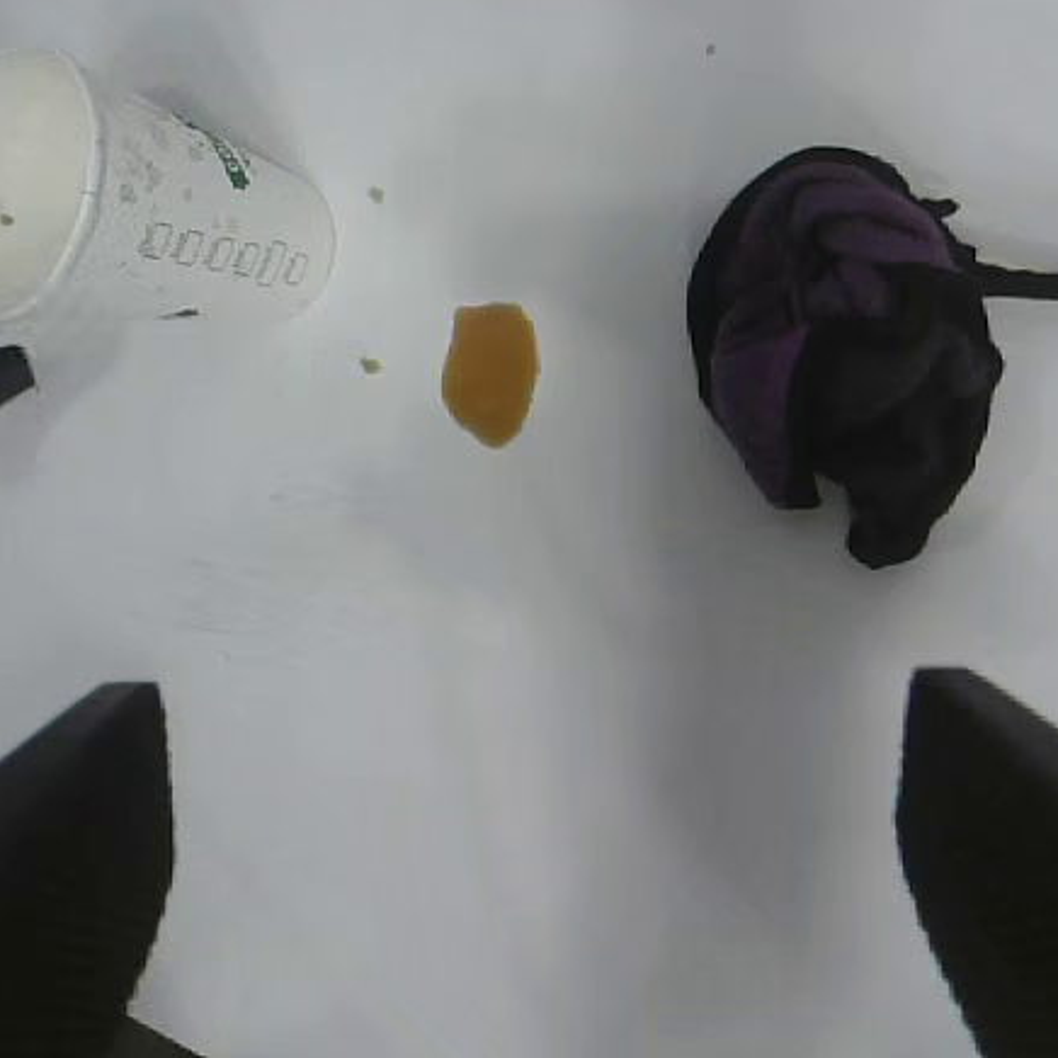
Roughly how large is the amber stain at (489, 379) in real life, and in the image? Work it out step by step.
Real span ≈ 4.7 cm
Edge pixels: (478, 439), (504, 303)
Span in the image = √((504 − 478)² + (439 − 303)²) = 138 px
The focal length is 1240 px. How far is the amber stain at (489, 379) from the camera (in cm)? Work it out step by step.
Distance from the camera = focal length × real span / span in the image = 1240 × 4.7 / 138 = 42.2 cm
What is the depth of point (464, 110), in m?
0.437
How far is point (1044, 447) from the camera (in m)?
0.321
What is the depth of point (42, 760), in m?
0.100
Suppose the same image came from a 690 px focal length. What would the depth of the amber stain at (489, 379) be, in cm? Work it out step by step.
Distance from the camera = focal length × real span / span in the image = 690 × 4.7 / 138 = 23.5 cm
